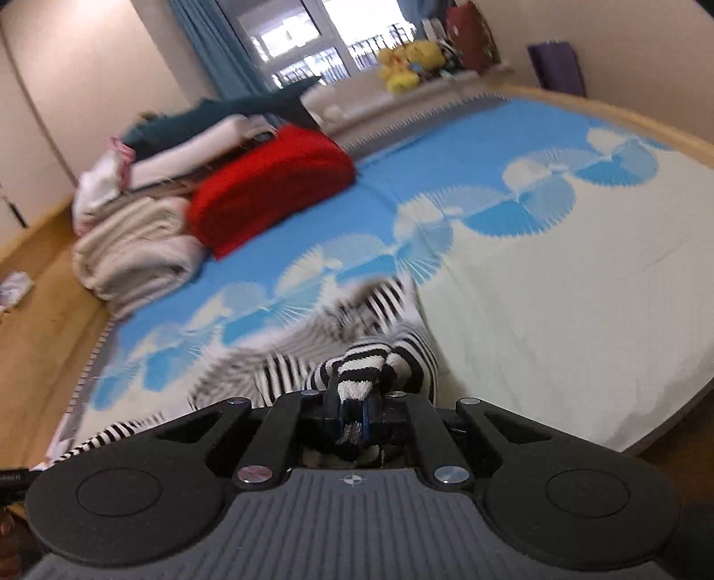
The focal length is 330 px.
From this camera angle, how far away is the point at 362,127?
138.1 centimetres

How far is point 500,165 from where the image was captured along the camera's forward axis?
747 mm

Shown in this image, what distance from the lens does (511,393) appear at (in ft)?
1.155

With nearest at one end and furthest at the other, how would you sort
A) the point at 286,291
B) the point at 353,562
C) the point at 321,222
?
1. the point at 353,562
2. the point at 286,291
3. the point at 321,222

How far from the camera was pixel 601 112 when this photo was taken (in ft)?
2.264

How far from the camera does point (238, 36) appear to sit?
1.635 m

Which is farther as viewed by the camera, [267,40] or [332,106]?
[267,40]

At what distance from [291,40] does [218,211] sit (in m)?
1.677

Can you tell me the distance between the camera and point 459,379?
1.310ft

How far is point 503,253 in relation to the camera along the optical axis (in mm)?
528

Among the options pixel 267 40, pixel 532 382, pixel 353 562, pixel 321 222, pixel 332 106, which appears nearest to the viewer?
pixel 353 562

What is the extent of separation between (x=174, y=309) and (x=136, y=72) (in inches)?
47.14

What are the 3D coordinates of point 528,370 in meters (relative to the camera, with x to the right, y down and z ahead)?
(0.212, 0.087, 0.361)

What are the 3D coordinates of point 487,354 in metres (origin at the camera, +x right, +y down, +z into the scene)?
(0.173, 0.071, 0.405)

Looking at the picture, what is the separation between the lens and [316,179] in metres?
1.011

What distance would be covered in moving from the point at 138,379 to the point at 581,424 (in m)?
0.982

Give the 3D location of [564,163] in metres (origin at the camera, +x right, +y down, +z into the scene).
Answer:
(0.501, -0.321, 0.632)

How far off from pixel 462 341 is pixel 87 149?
1.929 meters

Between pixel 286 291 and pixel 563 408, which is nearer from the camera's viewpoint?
pixel 563 408

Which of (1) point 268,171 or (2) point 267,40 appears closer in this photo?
(1) point 268,171

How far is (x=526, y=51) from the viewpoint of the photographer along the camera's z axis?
41.41 inches

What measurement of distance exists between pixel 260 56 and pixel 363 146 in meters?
1.303

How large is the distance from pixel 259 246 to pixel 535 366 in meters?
0.885
